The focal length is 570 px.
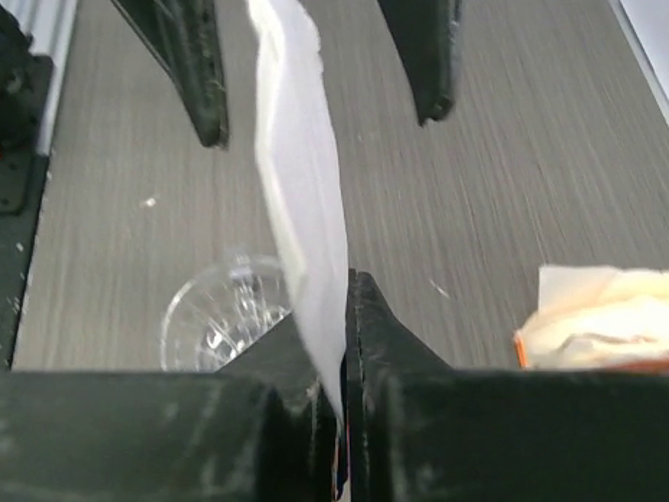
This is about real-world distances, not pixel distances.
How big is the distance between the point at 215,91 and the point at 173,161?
1.411 ft

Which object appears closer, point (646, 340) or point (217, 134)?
point (217, 134)

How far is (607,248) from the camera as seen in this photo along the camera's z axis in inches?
22.68

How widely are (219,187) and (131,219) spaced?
8.8 centimetres

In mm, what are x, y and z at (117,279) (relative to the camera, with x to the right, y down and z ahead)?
(-196, 25, 517)

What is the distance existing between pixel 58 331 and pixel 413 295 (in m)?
0.31

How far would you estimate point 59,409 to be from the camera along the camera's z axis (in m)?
0.03

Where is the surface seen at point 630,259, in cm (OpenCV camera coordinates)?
(30.7, 0.9, 57.2)

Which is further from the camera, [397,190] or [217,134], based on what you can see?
[397,190]

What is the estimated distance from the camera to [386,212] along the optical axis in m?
0.57

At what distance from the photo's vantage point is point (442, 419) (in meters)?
0.03

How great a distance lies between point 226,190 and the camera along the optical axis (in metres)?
0.57

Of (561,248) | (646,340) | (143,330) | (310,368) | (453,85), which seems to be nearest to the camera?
(310,368)

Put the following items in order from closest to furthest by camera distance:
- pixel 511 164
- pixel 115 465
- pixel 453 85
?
pixel 115 465 < pixel 453 85 < pixel 511 164

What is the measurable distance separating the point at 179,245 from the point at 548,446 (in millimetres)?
528

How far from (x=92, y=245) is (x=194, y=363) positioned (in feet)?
0.74

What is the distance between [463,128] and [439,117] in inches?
17.59

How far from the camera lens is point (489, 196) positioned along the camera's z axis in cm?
59.1

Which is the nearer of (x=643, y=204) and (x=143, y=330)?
(x=143, y=330)

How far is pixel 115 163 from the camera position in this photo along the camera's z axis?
57.0 cm

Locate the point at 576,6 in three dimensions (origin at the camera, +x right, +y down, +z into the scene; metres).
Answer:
(0.334, -0.338, 0.742)

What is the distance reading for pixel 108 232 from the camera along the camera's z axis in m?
0.54

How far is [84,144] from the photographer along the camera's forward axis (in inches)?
22.70
